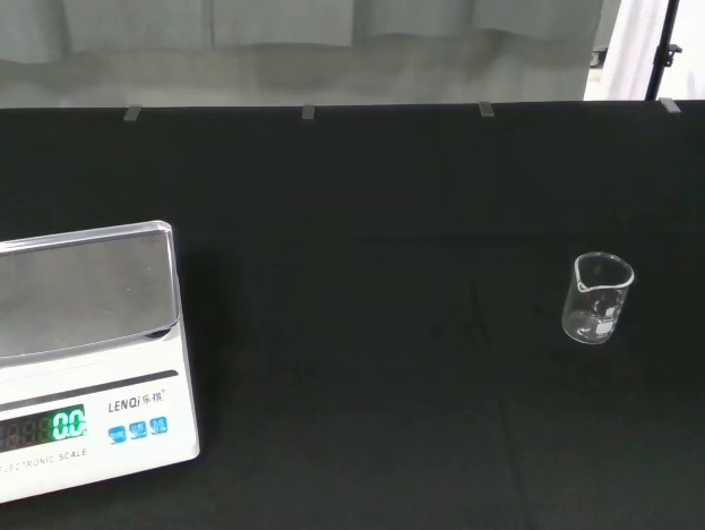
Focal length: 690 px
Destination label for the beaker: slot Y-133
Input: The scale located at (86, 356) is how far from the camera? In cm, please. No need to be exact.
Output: 58 centimeters
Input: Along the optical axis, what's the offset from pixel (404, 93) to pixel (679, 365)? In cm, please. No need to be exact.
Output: -76 centimeters
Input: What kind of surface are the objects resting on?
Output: They are on a flat surface covered with black material.
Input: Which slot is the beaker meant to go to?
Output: Slot Y-133
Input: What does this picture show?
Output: An electronic scale, partly out of frame on the left, and a small empty glass beaker on the right stand on a black surface, with a pale curtain behind.
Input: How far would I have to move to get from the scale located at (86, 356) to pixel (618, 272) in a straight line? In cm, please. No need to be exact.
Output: 49 centimeters
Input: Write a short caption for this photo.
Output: Digital scale and empty glass beaker
